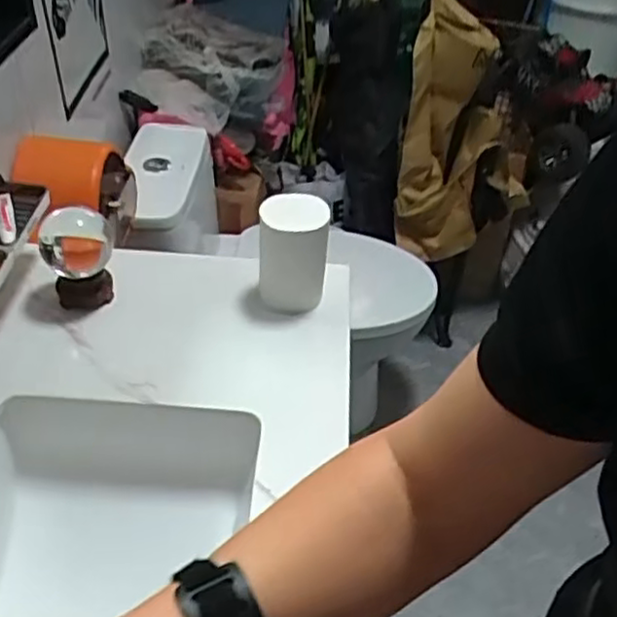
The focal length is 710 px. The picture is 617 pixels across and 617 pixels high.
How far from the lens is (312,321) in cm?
90.0

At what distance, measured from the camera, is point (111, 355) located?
0.826 m

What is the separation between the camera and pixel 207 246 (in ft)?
5.659

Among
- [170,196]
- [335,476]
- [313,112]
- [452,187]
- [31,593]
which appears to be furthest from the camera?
[313,112]

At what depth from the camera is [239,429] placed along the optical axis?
782 mm

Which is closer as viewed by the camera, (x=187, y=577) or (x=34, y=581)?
(x=187, y=577)

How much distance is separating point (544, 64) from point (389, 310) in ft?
2.462

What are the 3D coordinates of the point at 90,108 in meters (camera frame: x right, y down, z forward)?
(-0.414, -0.378, 1.358)

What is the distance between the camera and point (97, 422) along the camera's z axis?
31.53 inches

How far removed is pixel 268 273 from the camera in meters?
0.859

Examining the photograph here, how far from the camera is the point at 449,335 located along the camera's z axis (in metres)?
2.013

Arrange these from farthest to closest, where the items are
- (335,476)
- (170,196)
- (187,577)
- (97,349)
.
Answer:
(170,196)
(97,349)
(335,476)
(187,577)

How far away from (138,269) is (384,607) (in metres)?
0.639

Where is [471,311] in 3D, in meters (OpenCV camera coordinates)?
(0.459, 0.011, 2.027)

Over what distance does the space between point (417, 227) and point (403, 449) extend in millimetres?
1383

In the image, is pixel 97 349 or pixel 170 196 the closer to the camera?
pixel 97 349

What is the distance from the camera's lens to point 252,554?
0.372 meters

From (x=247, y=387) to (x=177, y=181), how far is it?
76.6cm

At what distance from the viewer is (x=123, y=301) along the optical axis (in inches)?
35.28

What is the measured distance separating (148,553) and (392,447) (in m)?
0.500

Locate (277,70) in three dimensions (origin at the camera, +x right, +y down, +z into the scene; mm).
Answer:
(-74, -566, 1728)

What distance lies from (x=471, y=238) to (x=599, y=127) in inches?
16.41

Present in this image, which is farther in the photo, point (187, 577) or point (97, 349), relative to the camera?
point (97, 349)
